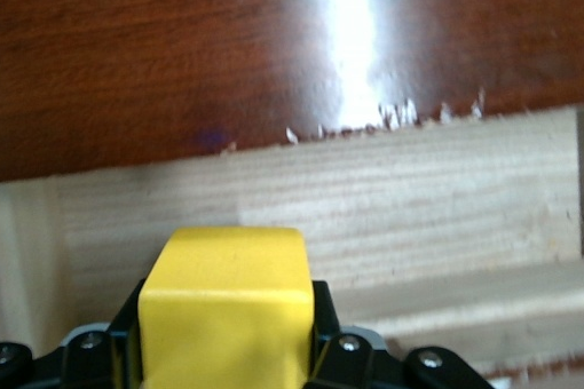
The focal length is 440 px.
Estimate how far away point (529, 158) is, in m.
0.250
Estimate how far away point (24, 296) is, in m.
0.190
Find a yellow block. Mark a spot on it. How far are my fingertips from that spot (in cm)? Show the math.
Where the fingertips would meet: pixel (235, 304), depth ≈ 16.4 cm
Yellow block: pixel (225, 307), depth ≈ 12.4 cm
Forward = object depth - fingertip depth = 12.4 - 16.4 = -4.0 cm
Right of the fingertips ≈ 0.0 cm
Down from the fingertips ≈ -1.4 cm
Straight-line distance = √(forward² + right² + down²) = √((-4.0)² + 0.0² + (-1.4)²) = 4.2 cm
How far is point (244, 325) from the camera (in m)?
0.125
